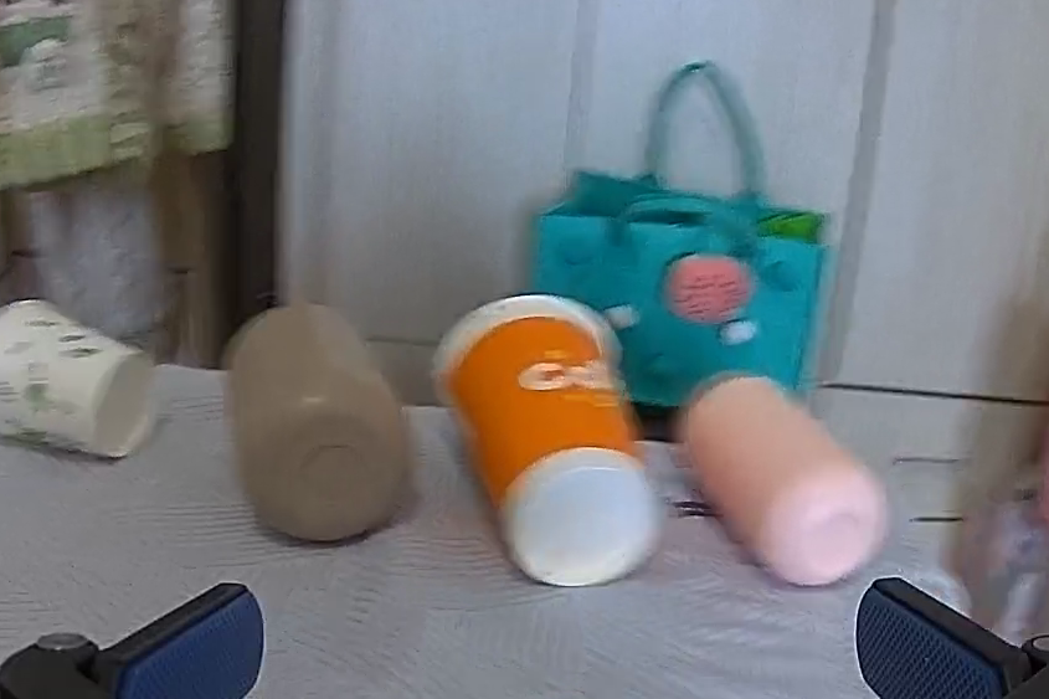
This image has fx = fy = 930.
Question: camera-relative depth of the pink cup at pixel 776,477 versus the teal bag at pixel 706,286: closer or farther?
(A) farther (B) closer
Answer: B

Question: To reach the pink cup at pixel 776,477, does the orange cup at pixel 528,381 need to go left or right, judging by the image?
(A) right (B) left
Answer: A

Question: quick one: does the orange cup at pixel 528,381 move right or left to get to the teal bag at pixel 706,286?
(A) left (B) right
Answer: B

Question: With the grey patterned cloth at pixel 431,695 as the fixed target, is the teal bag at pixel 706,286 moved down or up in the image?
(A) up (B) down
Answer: B

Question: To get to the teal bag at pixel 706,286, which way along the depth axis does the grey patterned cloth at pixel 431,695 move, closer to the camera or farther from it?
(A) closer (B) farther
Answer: B

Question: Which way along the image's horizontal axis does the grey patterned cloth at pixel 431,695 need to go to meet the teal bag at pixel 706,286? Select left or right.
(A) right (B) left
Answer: A

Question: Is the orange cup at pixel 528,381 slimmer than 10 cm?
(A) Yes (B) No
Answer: A

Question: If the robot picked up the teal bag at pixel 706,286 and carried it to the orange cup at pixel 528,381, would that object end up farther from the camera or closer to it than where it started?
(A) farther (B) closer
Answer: B

